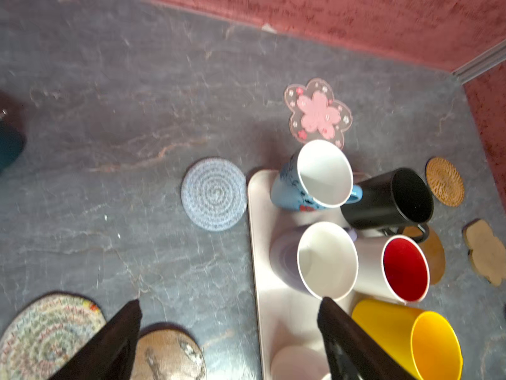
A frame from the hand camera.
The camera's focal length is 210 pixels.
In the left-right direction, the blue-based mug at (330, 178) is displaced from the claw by 14 cm to the right.
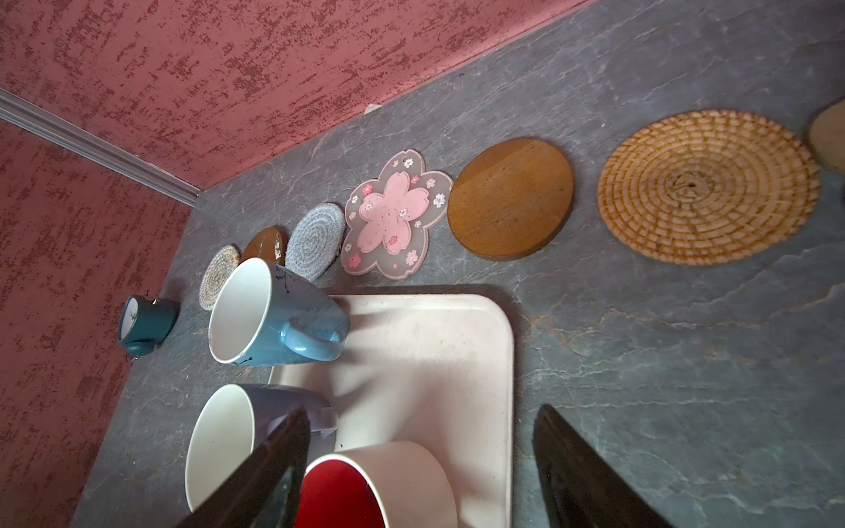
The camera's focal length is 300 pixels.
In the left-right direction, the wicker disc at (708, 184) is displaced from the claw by 19 cm to the right.
